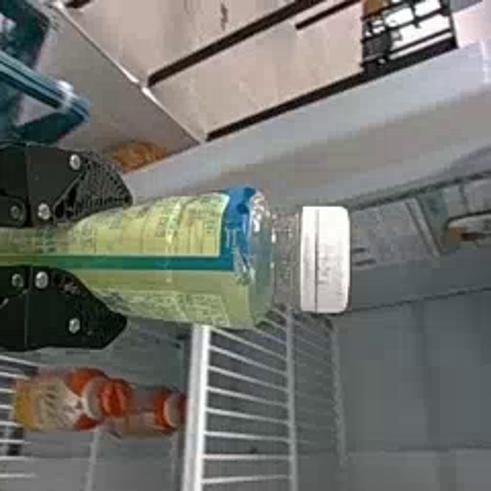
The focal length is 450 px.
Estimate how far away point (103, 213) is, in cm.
16.2
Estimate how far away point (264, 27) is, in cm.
113.0
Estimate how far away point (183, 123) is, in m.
1.403
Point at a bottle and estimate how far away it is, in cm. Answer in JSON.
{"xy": [68, 399], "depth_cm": 46.1}
